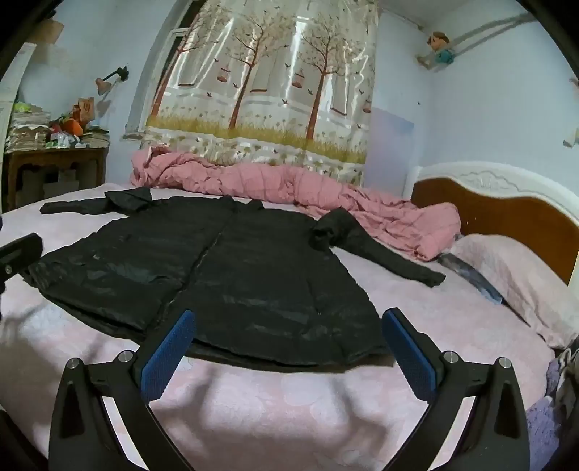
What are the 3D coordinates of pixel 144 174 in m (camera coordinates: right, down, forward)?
(-0.740, -0.361, 0.930)

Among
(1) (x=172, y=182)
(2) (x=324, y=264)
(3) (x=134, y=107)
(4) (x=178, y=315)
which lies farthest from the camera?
(3) (x=134, y=107)

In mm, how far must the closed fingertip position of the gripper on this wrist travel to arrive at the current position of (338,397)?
117

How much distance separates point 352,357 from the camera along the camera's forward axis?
190mm

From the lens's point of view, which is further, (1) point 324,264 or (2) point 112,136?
(2) point 112,136

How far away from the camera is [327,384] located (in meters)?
0.179

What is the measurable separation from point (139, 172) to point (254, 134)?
72.6 centimetres

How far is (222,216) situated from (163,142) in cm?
100.5

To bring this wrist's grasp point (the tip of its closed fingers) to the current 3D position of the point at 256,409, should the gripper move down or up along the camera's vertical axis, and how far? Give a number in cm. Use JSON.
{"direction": "down", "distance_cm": 9.5}

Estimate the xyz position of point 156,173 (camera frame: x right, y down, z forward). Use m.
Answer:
(-0.697, -0.374, 0.988)

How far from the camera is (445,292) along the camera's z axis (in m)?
0.451

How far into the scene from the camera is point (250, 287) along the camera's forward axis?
30.0cm

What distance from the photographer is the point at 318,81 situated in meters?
1.218

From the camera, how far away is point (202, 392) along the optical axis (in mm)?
143

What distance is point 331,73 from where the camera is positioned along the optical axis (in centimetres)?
121.4

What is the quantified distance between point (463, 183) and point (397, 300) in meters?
1.152

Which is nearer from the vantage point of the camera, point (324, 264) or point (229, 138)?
point (324, 264)

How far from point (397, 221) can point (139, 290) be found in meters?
0.909

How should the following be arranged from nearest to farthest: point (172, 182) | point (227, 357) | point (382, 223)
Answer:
point (227, 357)
point (382, 223)
point (172, 182)

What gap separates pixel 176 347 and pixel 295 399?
0.129m

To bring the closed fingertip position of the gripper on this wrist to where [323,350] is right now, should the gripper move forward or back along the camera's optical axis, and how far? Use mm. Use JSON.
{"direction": "forward", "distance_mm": 75}

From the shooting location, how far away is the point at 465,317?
331 mm

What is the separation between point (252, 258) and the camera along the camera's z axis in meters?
0.404

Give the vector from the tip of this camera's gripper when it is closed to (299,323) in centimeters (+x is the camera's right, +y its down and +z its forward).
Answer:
(1.1, 5.4, 11.6)

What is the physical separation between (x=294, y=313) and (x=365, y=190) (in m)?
1.059

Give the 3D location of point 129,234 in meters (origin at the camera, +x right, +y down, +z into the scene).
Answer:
(-0.338, -0.022, 0.387)

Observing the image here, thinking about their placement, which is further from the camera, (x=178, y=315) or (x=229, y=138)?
(x=229, y=138)
